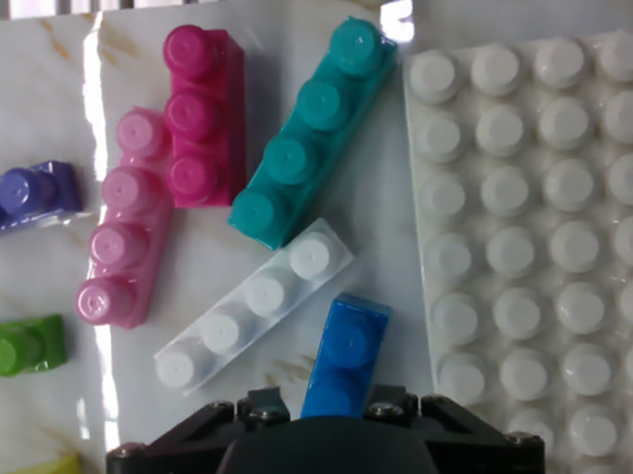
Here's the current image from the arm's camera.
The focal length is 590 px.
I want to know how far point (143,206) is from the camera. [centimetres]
approximately 33 centimetres
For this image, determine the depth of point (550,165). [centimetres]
approximately 31 centimetres
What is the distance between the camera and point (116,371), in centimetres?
approximately 37 centimetres
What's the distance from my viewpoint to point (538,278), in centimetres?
approximately 31 centimetres
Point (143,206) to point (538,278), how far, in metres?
approximately 0.22 metres
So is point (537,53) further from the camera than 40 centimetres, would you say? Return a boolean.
false
